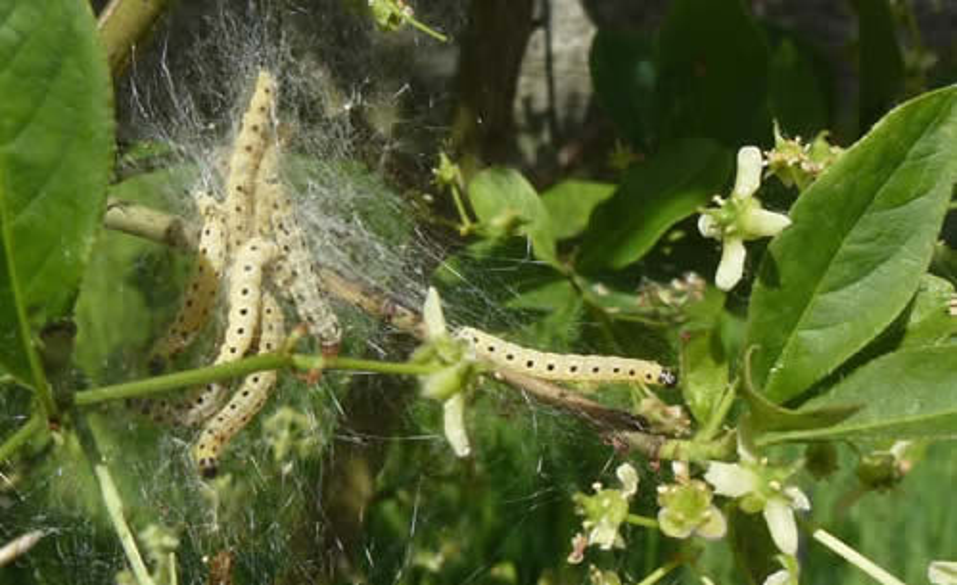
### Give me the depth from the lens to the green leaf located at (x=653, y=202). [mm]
That's 188 millimetres.

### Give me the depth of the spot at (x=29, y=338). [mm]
That's 134 millimetres.

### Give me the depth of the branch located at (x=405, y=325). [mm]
That's 162 millimetres.

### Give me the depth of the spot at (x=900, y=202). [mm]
That's 147 millimetres.

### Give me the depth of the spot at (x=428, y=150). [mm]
That's 209 millimetres.

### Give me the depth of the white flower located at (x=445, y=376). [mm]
That's 132 millimetres.

